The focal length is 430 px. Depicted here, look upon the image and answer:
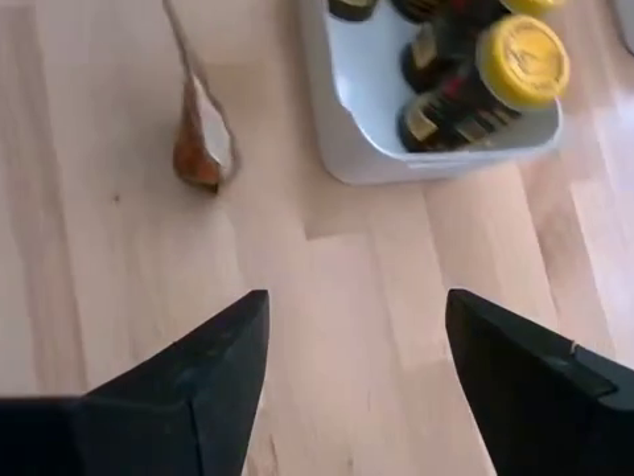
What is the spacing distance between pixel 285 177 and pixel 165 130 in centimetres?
8.3

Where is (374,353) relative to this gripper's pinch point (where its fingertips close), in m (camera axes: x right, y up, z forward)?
(0.027, -0.059, 0.182)

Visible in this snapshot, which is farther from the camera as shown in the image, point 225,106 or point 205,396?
point 225,106

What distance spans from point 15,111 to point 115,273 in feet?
0.373

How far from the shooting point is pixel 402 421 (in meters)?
0.289

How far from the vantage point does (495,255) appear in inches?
12.92

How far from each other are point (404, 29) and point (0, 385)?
35.1cm

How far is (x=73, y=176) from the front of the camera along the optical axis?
10.25 inches

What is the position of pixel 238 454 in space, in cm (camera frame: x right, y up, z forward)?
(-1.5, -4.0, 8.1)

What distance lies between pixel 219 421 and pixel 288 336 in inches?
8.31

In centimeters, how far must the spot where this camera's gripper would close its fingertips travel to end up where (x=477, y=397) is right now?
3.3

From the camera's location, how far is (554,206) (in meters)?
0.350

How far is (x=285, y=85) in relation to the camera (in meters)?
0.305

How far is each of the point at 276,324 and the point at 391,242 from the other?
9.9 cm

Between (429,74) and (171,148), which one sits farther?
(429,74)

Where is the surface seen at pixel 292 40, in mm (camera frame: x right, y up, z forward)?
(-18, 143, 313)

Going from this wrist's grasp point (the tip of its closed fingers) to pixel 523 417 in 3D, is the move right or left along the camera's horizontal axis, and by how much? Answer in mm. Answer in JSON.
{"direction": "right", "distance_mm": 26}

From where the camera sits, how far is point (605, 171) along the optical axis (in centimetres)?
37.1

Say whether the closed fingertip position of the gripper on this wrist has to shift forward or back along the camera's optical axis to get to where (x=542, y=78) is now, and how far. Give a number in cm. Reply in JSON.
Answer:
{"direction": "forward", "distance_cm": 11.0}

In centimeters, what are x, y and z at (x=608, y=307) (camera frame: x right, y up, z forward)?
(23.8, -5.7, 34.9)

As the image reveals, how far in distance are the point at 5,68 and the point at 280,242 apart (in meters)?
0.197

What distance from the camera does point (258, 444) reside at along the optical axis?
0.864 ft

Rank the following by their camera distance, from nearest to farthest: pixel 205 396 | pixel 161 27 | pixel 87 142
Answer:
pixel 205 396, pixel 87 142, pixel 161 27

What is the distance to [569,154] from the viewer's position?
0.364 metres

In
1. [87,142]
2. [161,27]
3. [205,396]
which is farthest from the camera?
[161,27]

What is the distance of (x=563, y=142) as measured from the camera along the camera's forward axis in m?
0.365

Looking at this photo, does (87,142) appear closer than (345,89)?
Yes
